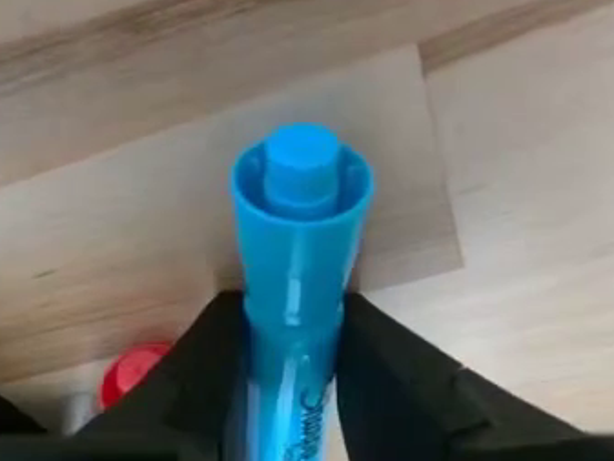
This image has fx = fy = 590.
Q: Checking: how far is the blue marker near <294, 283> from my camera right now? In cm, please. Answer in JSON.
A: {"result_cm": 8.2}
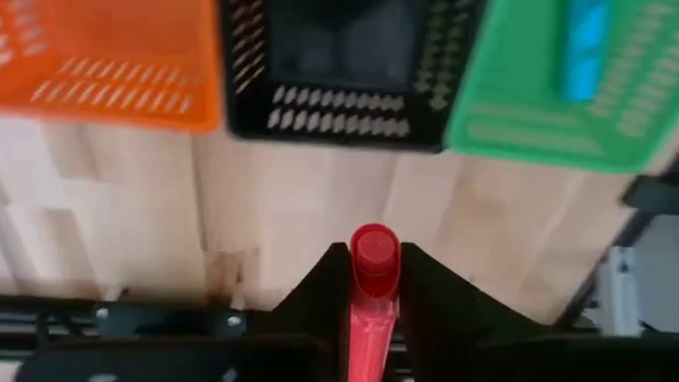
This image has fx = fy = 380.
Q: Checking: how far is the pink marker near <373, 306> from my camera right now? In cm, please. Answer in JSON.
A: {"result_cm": 9.6}
